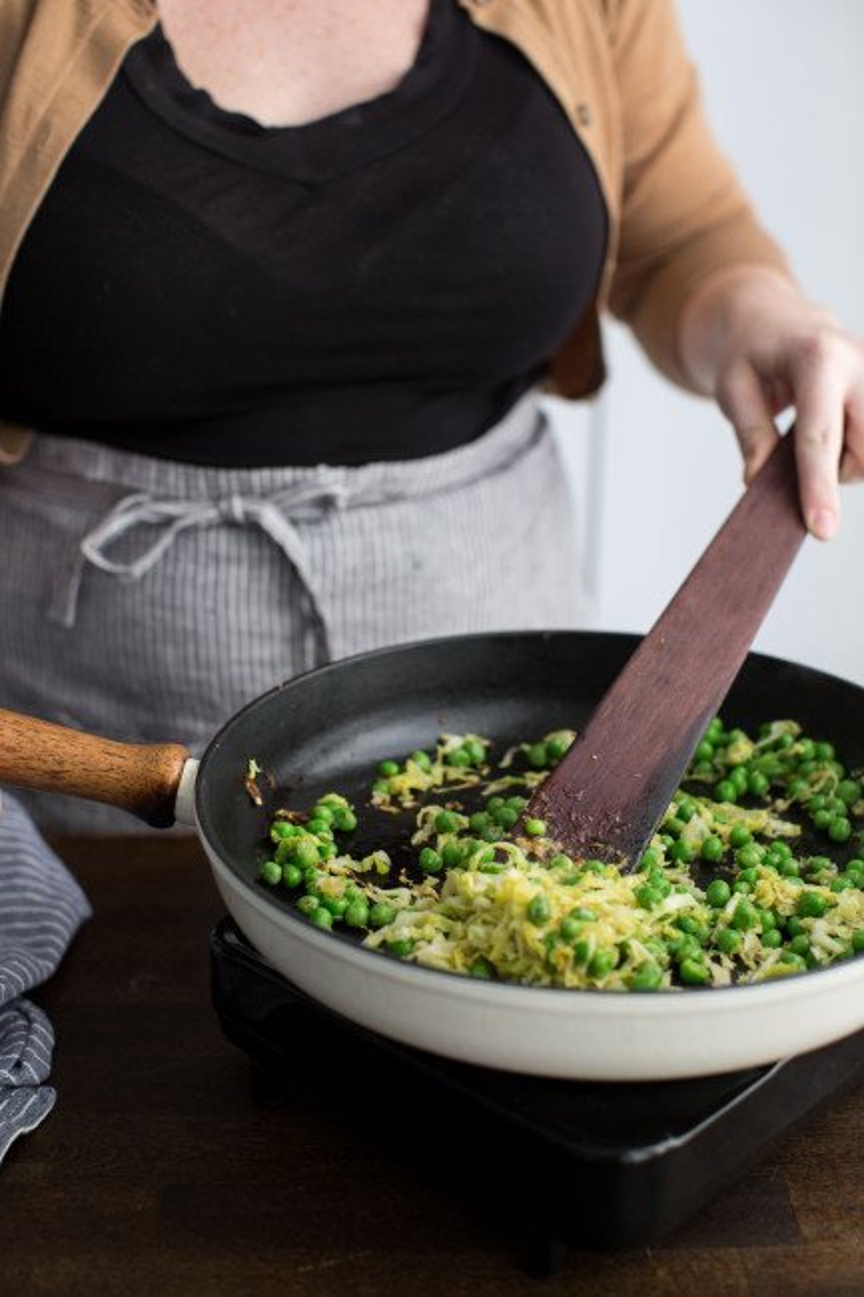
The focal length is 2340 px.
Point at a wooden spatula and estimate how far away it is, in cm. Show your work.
Location: (675, 681)
Endpoints: (571, 853), (791, 433)
Span in the image = √((791 − 571)² + (853 − 433)²) = 474 px
True span ≈ 23.7 cm
Depth = focal length × true span ÷ span in the image = 2340 × 23.7 ÷ 474 = 117.0 cm
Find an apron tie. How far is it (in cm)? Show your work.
Location: (202, 515)
Endpoints: (78, 551), (346, 499)
Span in the image = √((346 − 78)² + (551 − 499)²) = 273 px
True span ≈ 16.9 cm
Depth = focal length × true span ÷ span in the image = 2340 × 16.9 ÷ 273 = 144.9 cm
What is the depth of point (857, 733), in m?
1.244
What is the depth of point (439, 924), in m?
1.057
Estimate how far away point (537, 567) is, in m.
1.616
